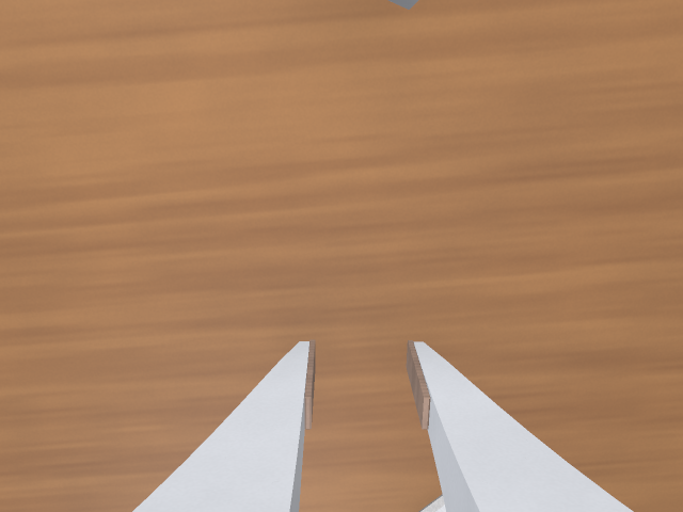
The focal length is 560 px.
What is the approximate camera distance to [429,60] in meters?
0.158

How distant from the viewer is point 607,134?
16.5 cm

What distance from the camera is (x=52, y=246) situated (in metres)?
0.173

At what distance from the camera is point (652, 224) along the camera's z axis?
0.174 meters

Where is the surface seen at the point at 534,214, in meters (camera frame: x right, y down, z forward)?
(0.060, -0.013, 0.172)

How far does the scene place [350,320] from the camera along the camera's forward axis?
0.596 feet

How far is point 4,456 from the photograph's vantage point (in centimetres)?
19.5

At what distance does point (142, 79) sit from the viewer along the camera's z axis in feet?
0.520

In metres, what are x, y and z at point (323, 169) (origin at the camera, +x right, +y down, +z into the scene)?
(-0.005, -0.026, 0.167)

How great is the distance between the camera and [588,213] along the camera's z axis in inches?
6.78

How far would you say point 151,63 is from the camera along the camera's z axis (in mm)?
157
